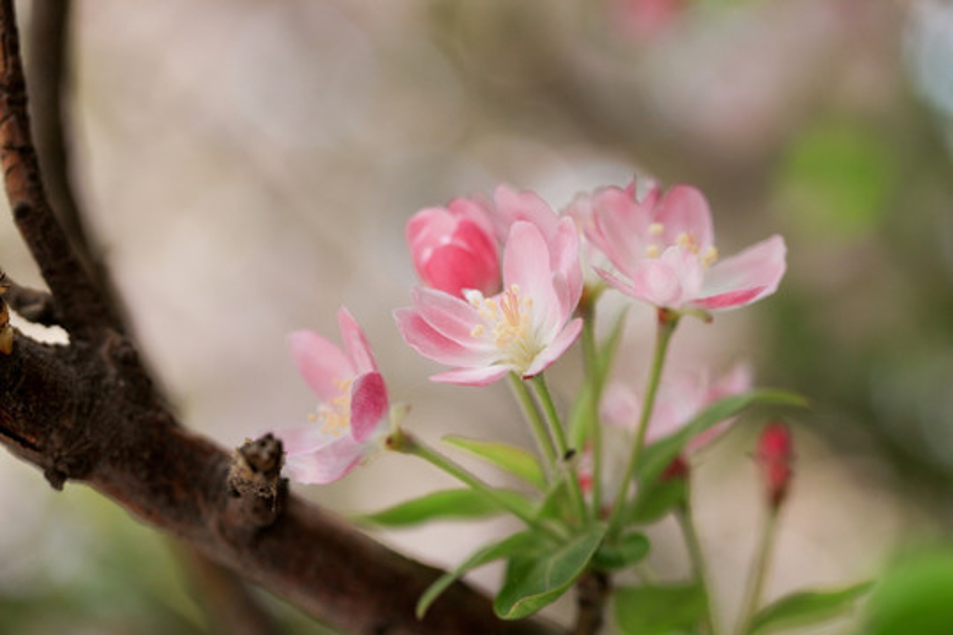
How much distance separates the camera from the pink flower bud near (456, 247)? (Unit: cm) 27.1 centimeters
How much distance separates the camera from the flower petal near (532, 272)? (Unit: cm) 26.2 centimeters
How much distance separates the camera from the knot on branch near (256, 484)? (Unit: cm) 23.4 centimeters
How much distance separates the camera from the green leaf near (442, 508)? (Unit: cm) 29.8 centimeters
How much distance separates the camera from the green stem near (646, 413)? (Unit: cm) 28.5 centimeters
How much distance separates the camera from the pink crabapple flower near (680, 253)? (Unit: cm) 27.3 centimeters
